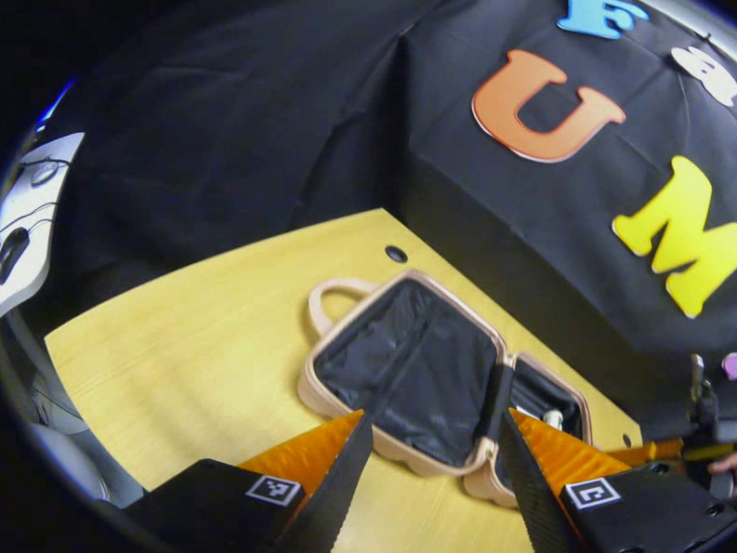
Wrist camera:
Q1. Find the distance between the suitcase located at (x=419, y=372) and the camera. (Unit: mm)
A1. Close to 319 millimetres.

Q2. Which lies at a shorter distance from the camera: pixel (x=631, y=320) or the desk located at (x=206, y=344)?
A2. The desk located at (x=206, y=344) is closer.

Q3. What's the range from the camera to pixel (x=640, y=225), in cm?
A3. It's 40.0 centimetres away.

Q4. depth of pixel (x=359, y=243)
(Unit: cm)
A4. 54.3 centimetres from the camera.

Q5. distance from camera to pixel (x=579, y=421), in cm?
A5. Somewhere near 35.9 centimetres.

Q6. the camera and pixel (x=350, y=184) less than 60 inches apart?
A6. Yes

